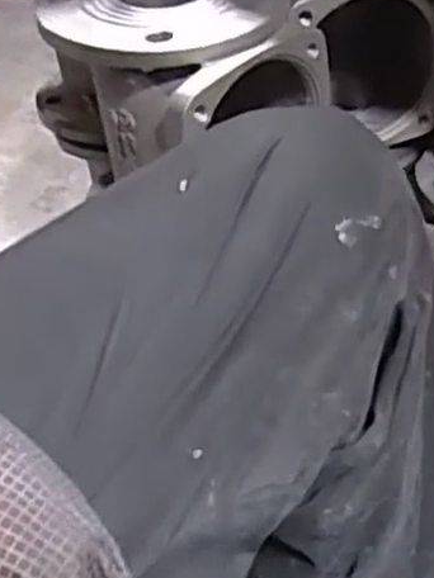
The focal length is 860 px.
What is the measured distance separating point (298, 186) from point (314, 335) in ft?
0.191

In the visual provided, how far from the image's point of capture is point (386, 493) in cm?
39.2

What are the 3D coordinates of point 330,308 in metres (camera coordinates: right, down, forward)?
(0.045, 0.008, 0.334)

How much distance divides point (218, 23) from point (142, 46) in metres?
0.056

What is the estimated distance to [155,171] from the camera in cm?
35.1

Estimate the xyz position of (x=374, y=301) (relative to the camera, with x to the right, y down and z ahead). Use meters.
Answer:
(0.062, 0.005, 0.333)

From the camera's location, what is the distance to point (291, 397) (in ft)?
1.100

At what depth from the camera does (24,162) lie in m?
1.198

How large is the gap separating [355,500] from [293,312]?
10.8cm

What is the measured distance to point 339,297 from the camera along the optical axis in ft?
1.093

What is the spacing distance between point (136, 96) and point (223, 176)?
11.49 inches

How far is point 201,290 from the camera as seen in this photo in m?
0.335

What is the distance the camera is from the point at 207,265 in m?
0.336

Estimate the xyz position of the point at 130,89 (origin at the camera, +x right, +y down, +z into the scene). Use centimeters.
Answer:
(-5.9, -14.1, 61.7)

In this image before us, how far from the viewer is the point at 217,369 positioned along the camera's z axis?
1.088 feet

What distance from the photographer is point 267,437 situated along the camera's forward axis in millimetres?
337

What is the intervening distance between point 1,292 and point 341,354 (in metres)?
0.136
